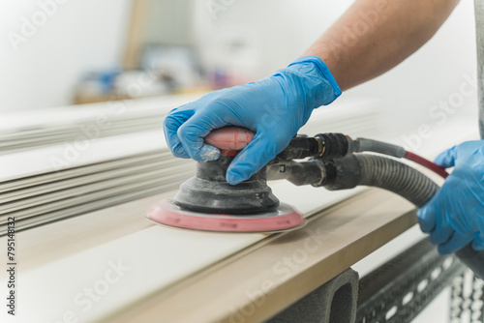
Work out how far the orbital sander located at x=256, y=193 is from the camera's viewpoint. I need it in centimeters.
80.1
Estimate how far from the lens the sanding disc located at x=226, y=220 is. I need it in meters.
0.778
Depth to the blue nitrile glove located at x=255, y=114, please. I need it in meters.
0.771
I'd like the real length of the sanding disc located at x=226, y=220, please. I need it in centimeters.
15.1
